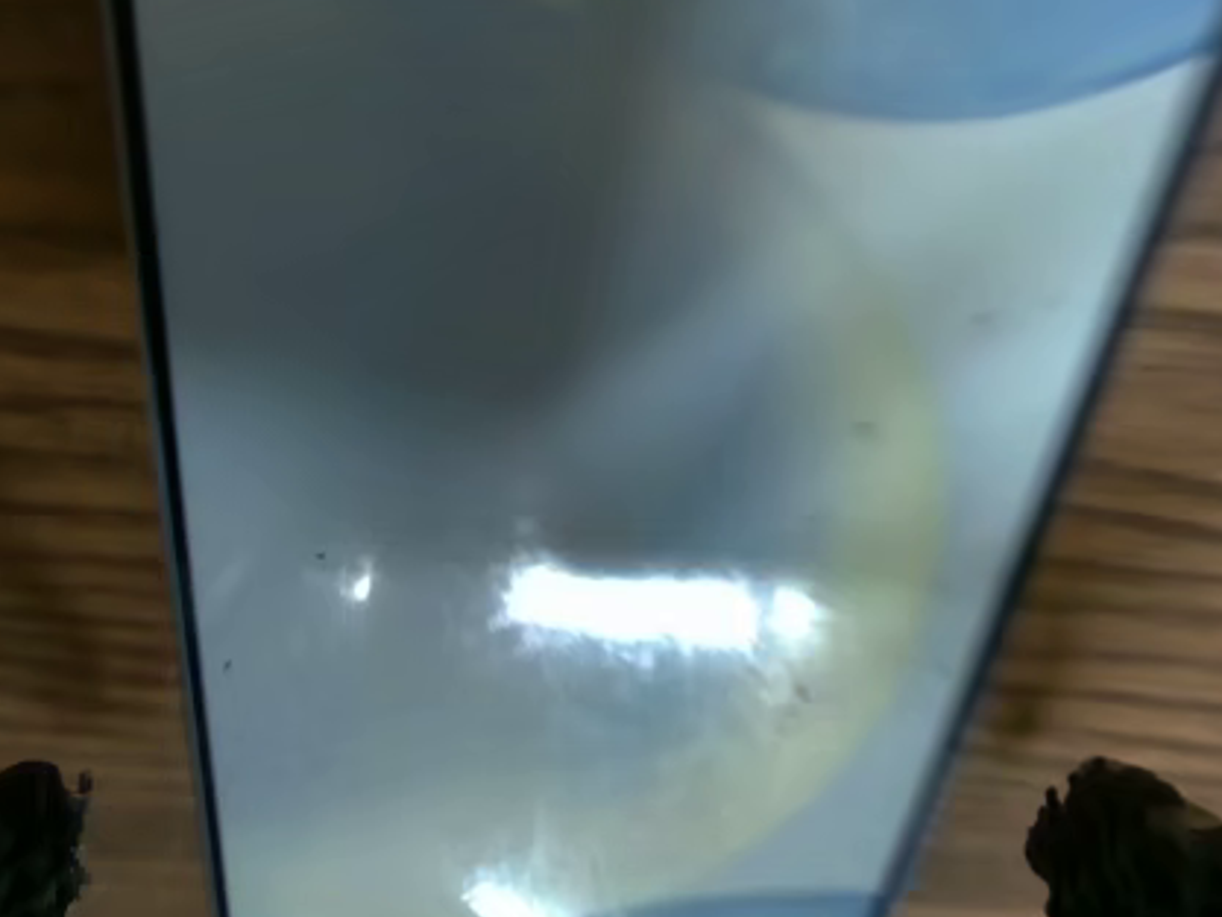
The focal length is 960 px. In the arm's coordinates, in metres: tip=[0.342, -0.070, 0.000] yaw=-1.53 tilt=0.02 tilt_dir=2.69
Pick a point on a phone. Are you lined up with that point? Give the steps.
Phone: pixel (646, 235)
Where the gripper would land: (528, 747)
Gap right in the picture ≈ 0.009 m
Gap up in the picture ≈ 0.056 m
Picture right, in the arm's axes = (cos(yaw), sin(yaw)) = (cos(-1.53), sin(-1.53)) = (0.041, -0.999)
Picture up, in the arm's axes = (-sin(yaw), cos(yaw)) = (0.999, 0.041)
Move = gap right × picture right + gap up × picture up = 0.009 × (0.041, -0.999) + 0.056 × (0.999, 0.041) = (0.056, -0.007) m
Target = tip + move = (0.342, -0.070) + (0.056, -0.007) = (0.398, -0.077) m
Distance to move = √(0.056² + (-0.007)²) = 0.056 m
Lined up (within 0.02 m)? 0.056 ≥ 0.02, so no
